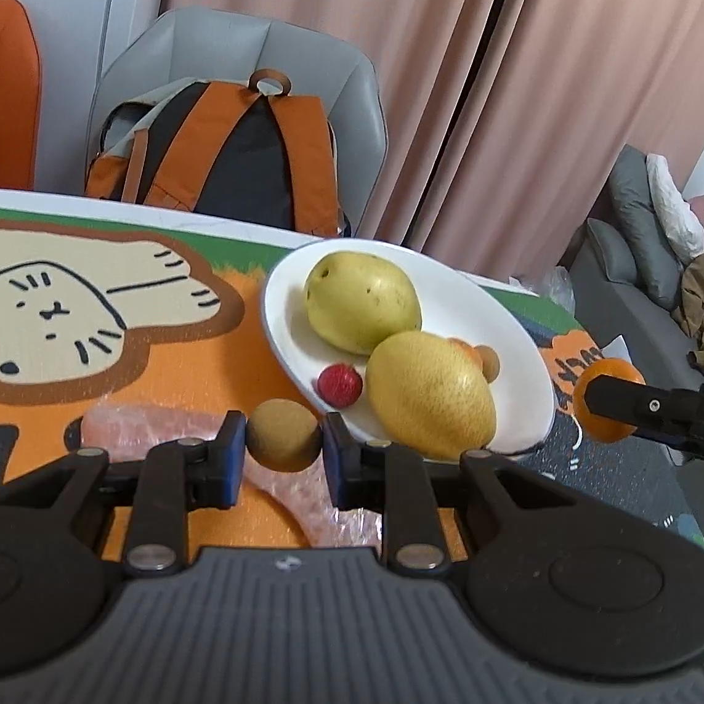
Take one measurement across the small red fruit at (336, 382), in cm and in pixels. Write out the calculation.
Physical size ~ 2.5 cm
Edge pixels: (321, 372), (358, 397)
Size in the image = sqrt((358 - 321)**2 + (397 - 372)**2) = 45 px
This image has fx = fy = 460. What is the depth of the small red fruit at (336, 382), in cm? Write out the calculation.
Distance from the camera = focal length * physical size / size in the image = 460 * 2.5 / 45 = 25.6 cm
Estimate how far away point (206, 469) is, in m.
0.103
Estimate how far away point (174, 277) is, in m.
0.322
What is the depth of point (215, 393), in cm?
25.4
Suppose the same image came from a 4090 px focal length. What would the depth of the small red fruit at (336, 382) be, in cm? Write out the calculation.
Distance from the camera = focal length * physical size / size in the image = 4090 * 2.5 / 45 = 227.2 cm
